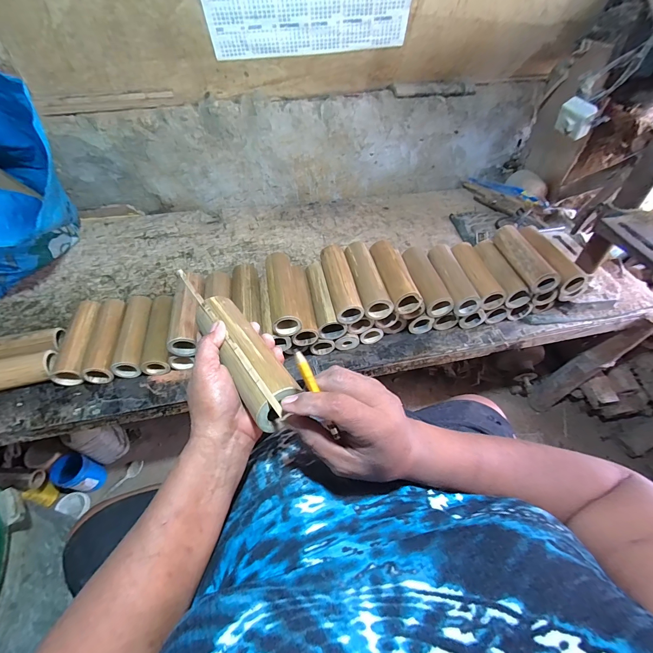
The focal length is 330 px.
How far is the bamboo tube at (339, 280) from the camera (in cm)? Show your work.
Edge pixels: (327, 246), (353, 323)
True size: about 16.4 cm
Size in pixels = sqrt((353 - 327)^2 + (323 - 246)^2) = 81 px
Distance from the camera = focal length * true size / size in pixels = 330 * 16.4 / 81 = 66.8 cm
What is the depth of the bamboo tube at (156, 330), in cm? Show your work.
Edge pixels: (158, 296), (155, 375)
True size: about 16.6 cm
Size in pixels = sqrt((158 - 155)^2 + (375 - 296)^2) = 79 px
Distance from the camera = focal length * true size / size in pixels = 330 * 16.6 / 79 = 69.3 cm
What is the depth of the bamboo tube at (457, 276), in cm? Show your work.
Edge pixels: (438, 245), (471, 314)
True size: about 17.0 cm
Size in pixels = sqrt((471 - 438)^2 + (314 - 245)^2) = 76 px
Distance from the camera = focal length * true size / size in pixels = 330 * 17.0 / 76 = 73.8 cm
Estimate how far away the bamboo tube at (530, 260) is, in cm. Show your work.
Edge pixels: (498, 229), (552, 291)
True size: about 17.4 cm
Size in pixels = sqrt((552 - 498)^2 + (291 - 229)^2) = 82 px
Distance from the camera = focal length * true size / size in pixels = 330 * 17.4 / 82 = 70.0 cm
